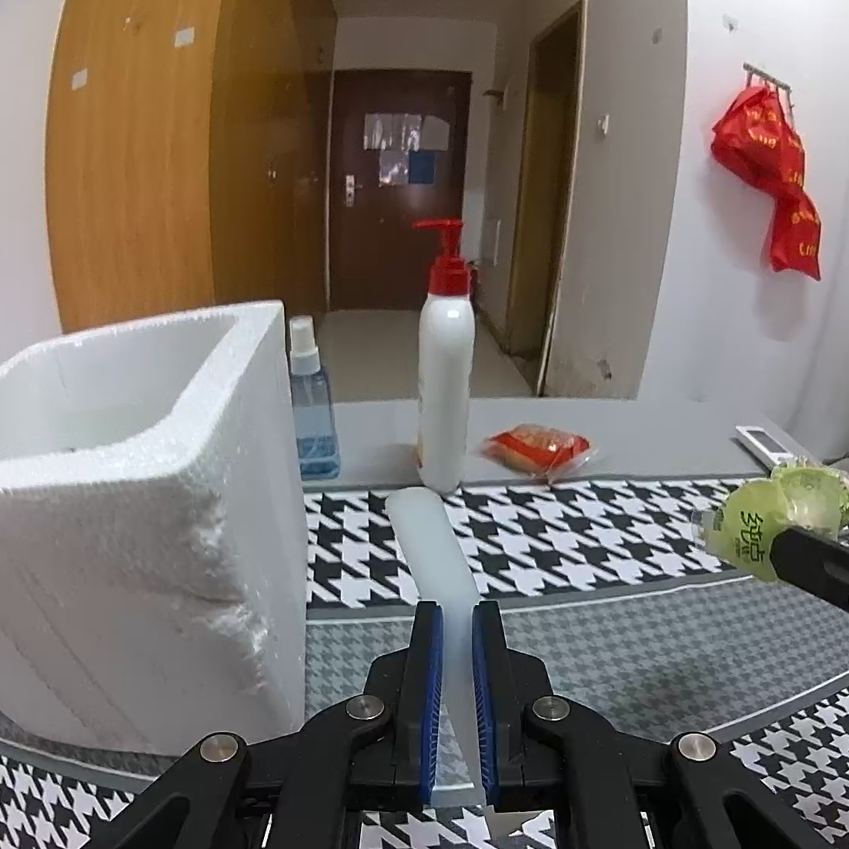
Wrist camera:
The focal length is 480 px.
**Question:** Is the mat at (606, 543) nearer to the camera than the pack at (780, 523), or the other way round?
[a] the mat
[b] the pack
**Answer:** [b] the pack

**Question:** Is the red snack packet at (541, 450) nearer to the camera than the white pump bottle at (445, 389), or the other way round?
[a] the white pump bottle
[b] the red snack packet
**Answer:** [a] the white pump bottle

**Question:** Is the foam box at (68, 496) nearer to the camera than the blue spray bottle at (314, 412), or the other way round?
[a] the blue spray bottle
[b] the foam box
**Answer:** [b] the foam box

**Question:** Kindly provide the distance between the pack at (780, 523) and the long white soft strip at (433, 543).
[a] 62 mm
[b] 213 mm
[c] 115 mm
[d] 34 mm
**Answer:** [c] 115 mm

